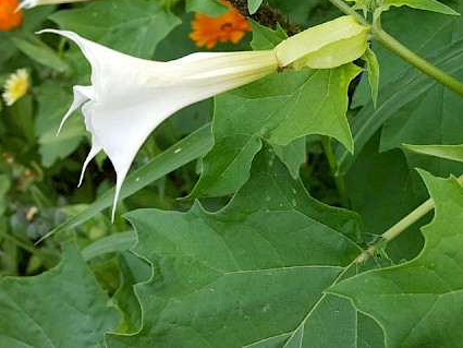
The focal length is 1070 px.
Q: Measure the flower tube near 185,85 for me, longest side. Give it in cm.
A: 8.0
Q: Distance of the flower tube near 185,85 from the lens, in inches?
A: 11.0
